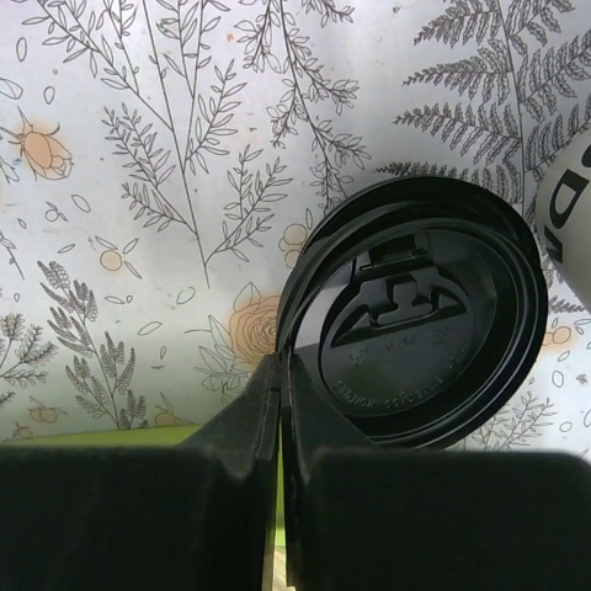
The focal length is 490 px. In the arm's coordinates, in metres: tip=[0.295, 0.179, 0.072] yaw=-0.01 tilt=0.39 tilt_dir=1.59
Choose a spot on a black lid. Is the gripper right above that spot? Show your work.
Black lid: at (413, 313)
Spot straight below the gripper: (282, 337)
Gap right in the image ≈ 0.045 m
Gap up in the image ≈ 0.004 m
Image right, in the arm's axes = (cos(yaw), sin(yaw)) = (cos(-0.01), sin(-0.01)) = (1.000, -0.010)
Image up, in the arm's axes = (-sin(yaw), cos(yaw)) = (0.010, 1.000)
Move = gap right × image right + gap up × image up = 0.045 × (1.000, -0.010) + 0.004 × (0.010, 1.000) = (0.045, 0.004) m
Target = tip + move = (0.295, 0.179) + (0.045, 0.004) = (0.340, 0.183) m
Distance to move = √(0.045² + 0.004²) = 0.045 m
Lined up (within 0.02 m)? 0.045 ≥ 0.02, so no
